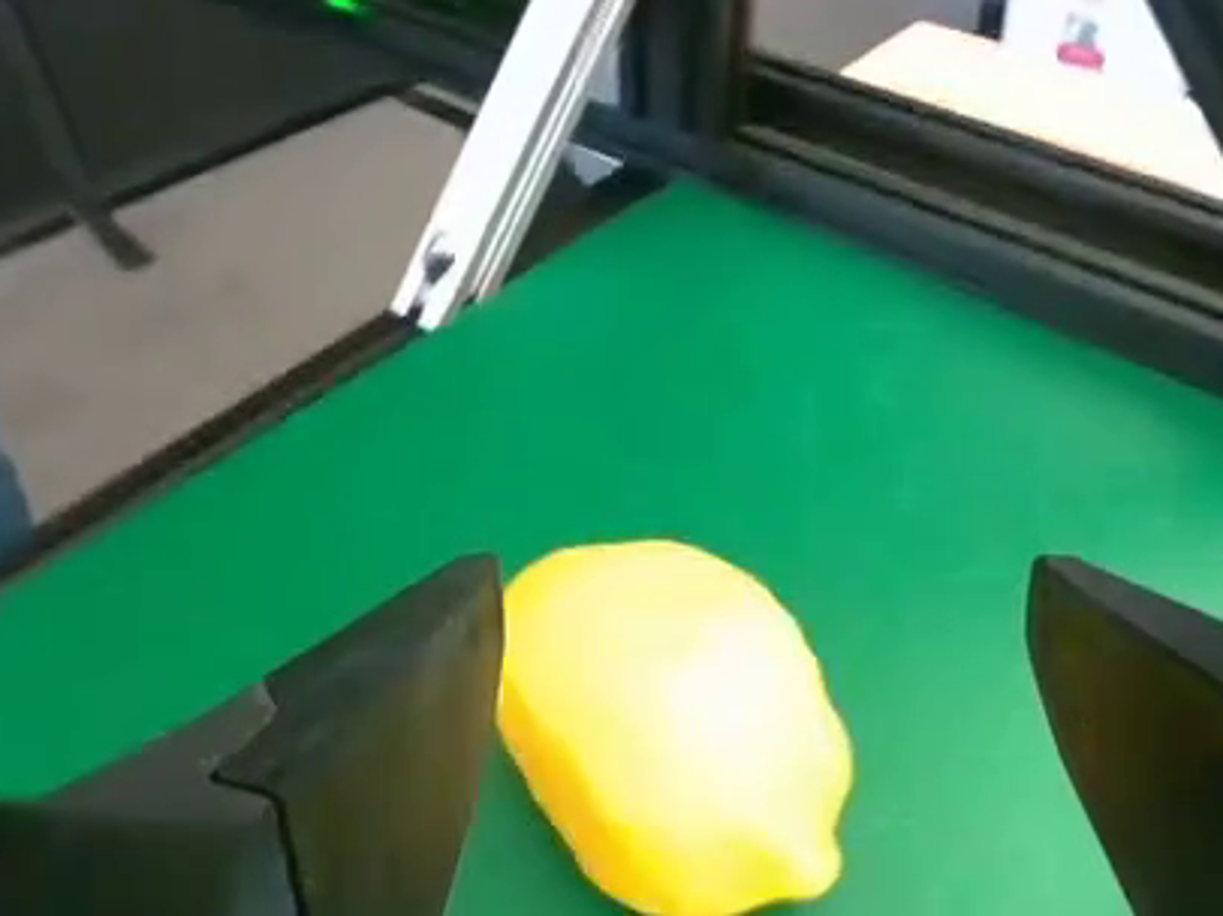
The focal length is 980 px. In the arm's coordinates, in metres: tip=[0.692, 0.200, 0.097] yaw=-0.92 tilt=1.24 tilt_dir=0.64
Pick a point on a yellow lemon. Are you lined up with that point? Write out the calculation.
Yellow lemon: pixel (673, 724)
Spot straight below the gripper: (744, 805)
Offset right in the picture ≈ -0.011 m
Offset up in the picture ≈ 0.009 m
Picture right, in the arm's axes = (cos(yaw), sin(yaw)) = (cos(-0.92), sin(-0.92)) = (0.606, -0.796)
Picture up, in the arm's axes = (-sin(yaw), cos(yaw)) = (0.796, 0.606)
Move = offset right × picture right + offset up × picture up = -0.011 × (0.606, -0.796) + 0.009 × (0.796, 0.606) = (0.000, 0.014) m
New position = tip + move = (0.692, 0.200) + (0.000, 0.014) = (0.692, 0.214) m
Distance to move = √(0.000² + 0.014²) = 0.014 m
Lined up (within 0.02 m)? 0.014 < 0.02, so yes
